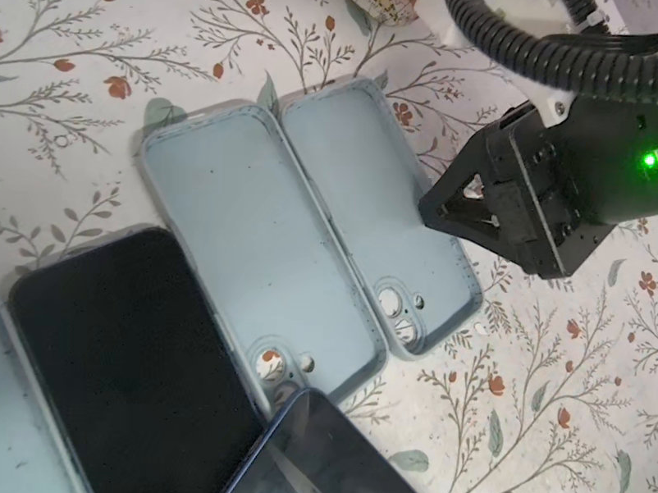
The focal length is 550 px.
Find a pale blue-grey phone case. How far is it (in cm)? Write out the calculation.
Pixel: (344, 132)
Edge pixels: (324, 90), (446, 337)
Size in the image = √((446 − 324)² + (337 − 90)²) = 275 px
True size ≈ 15.2 cm
Distance = focal length × true size / size in the image = 550 × 15.2 / 275 = 30.4 cm
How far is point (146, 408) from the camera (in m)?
0.228
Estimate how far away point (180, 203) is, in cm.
26.4
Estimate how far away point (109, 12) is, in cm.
27.4
